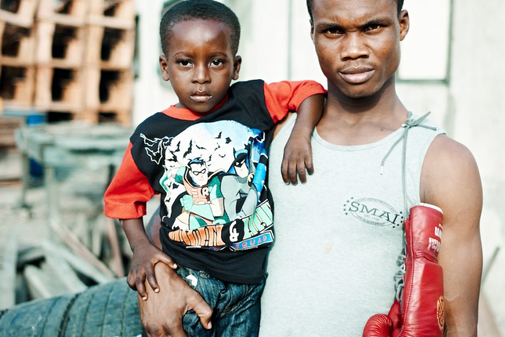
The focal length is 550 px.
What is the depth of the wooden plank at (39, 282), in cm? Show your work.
Opposite edges: (29, 264), (44, 298)
Actual span ≈ 31.8 cm
Span in the image = sqrt((44 - 29)^2 + (298 - 264)^2) = 37 px
Distance from the camera = focal length * actual span / span in the image = 550 * 31.8 / 37 = 472.7 cm
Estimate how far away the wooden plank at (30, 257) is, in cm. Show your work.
Opposite edges: (16, 262), (44, 253)
Actual span ≈ 28.1 cm
Span in the image = sqrt((44 - 16)^2 + (262 - 253)^2) = 29 px
Distance from the camera = focal length * actual span / span in the image = 550 * 28.1 / 29 = 532.9 cm
